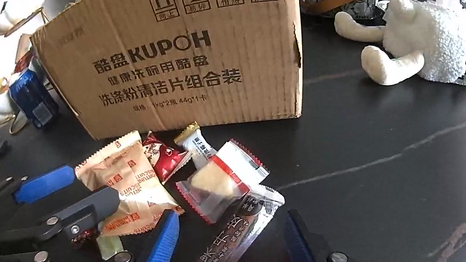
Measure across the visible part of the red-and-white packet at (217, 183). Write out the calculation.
Real span ≈ 6.1 cm
Endpoints: (192, 206), (250, 154)
Apparent span = sqrt((250 - 192)^2 + (206 - 154)^2) = 78 px
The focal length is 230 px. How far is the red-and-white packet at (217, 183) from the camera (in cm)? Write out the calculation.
Depth = focal length * real span / apparent span = 230 * 6.1 / 78 = 18.0 cm
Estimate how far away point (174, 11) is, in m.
0.124
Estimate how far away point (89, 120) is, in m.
0.209
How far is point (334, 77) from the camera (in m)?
0.231
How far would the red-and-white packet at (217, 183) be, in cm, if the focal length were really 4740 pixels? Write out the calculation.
Depth = focal length * real span / apparent span = 4740 * 6.1 / 78 = 370.7 cm
